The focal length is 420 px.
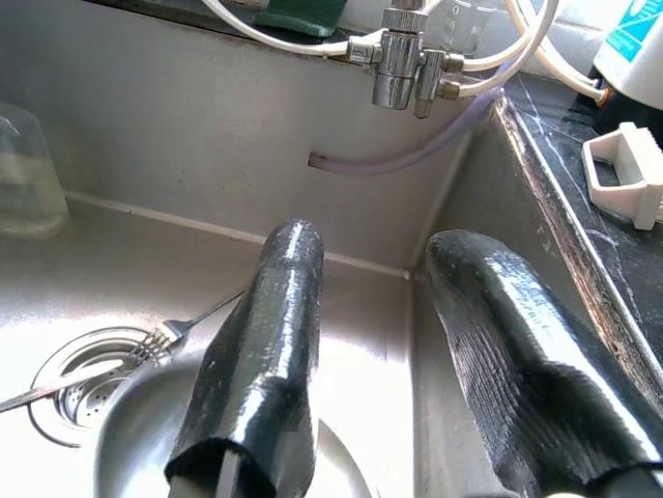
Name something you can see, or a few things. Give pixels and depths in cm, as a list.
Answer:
- shiny steel plate [123, 445]: 24.1 cm
- drain [91, 403]: 33.2 cm
- fork [155, 341]: 37.9 cm

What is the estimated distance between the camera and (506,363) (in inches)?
2.42

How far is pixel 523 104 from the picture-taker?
315mm

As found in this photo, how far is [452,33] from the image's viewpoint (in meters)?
0.355

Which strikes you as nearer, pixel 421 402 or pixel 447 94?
pixel 447 94

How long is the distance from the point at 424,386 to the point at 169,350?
229mm

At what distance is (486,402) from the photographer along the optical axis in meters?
0.069

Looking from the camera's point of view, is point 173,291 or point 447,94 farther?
point 173,291

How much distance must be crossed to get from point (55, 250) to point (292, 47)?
12.64 inches

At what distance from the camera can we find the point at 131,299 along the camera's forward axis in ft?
1.337

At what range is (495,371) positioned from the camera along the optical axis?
65 millimetres

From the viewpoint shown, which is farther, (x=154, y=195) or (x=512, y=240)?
(x=154, y=195)

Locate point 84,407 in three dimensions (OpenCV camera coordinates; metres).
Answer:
(-0.197, 0.131, 0.329)

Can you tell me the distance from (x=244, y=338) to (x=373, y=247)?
414 mm

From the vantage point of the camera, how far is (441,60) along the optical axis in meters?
0.241

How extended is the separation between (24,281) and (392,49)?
0.399 metres

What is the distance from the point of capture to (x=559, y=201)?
209 mm

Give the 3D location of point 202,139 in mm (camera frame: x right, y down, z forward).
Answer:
(-131, -105, 420)
